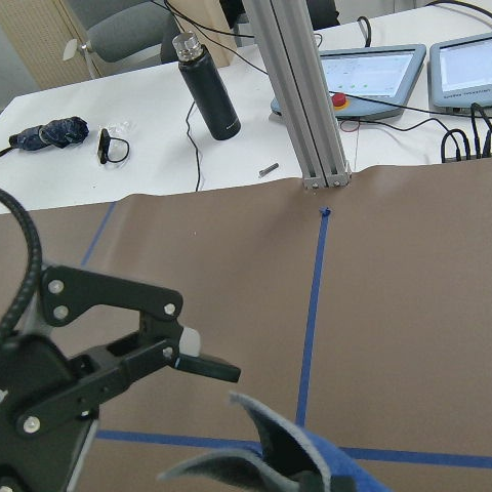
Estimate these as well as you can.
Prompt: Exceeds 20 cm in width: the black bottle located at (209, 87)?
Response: No

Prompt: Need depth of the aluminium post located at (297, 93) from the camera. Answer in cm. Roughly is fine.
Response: 58 cm

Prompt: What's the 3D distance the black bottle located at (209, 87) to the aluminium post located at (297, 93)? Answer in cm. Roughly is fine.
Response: 45 cm

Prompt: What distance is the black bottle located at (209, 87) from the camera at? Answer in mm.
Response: 979 mm

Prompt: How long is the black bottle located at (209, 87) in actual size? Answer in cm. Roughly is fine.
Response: 23 cm

